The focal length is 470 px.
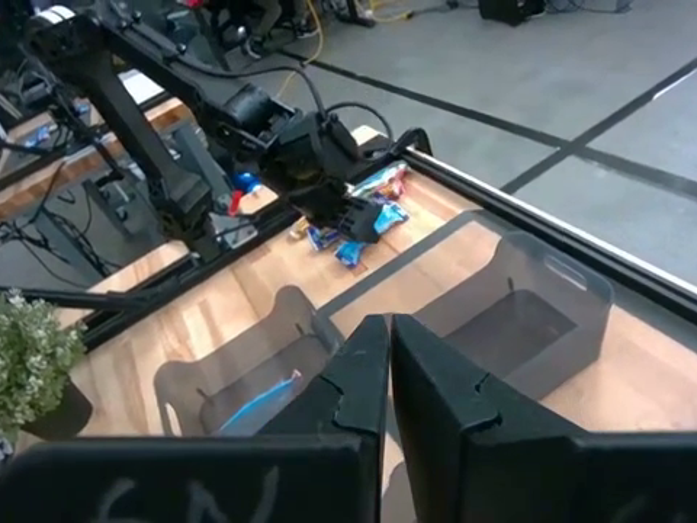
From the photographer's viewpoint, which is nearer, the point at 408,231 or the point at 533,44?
the point at 408,231

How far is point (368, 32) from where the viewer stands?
4.312 meters

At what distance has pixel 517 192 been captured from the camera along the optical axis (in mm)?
2001

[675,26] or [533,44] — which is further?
[533,44]

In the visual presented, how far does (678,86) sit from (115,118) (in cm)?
248.0

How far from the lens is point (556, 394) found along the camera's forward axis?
0.449 meters

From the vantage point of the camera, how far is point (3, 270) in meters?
1.663

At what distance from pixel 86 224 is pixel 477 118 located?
6.838 ft

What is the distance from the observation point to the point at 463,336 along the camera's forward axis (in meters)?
0.530

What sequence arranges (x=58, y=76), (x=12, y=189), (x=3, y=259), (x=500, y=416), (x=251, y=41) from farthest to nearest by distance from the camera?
(x=251, y=41)
(x=3, y=259)
(x=12, y=189)
(x=58, y=76)
(x=500, y=416)

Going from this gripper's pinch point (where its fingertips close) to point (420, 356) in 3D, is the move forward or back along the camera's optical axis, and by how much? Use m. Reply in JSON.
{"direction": "back", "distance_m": 0.025}

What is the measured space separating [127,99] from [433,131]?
2.184 m

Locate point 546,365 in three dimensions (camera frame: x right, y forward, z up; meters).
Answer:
(0.179, 0.425, -0.093)

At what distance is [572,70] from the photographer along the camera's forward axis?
2590mm

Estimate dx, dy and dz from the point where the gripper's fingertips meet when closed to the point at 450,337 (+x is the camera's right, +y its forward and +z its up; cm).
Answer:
(10.4, 42.5, -6.8)

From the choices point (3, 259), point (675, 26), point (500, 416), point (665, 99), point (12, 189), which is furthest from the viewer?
point (675, 26)

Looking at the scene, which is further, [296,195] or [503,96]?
[503,96]

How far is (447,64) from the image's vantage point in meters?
3.207

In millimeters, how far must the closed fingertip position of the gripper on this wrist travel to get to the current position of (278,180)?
479

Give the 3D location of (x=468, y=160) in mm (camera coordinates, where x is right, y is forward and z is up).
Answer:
(583, 2297, 491)

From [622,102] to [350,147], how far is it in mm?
2211

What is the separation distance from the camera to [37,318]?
0.565 m

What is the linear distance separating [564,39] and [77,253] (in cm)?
291.3

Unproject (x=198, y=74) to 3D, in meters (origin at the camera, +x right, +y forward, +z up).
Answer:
(-0.168, 0.531, 0.209)

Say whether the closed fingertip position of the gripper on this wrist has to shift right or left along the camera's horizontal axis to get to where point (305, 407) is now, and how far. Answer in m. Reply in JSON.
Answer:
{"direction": "left", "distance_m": 0.017}

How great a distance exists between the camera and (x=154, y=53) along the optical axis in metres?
0.525

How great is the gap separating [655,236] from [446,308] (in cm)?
142.4
